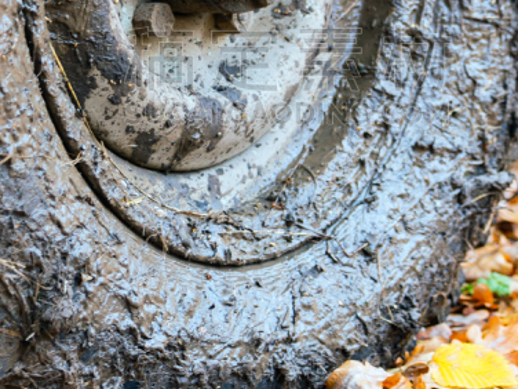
<question>Depth reading at the yellow leaf at column 470, row 367, in centimetres?</question>
<answer>76.9 centimeters from the camera.</answer>
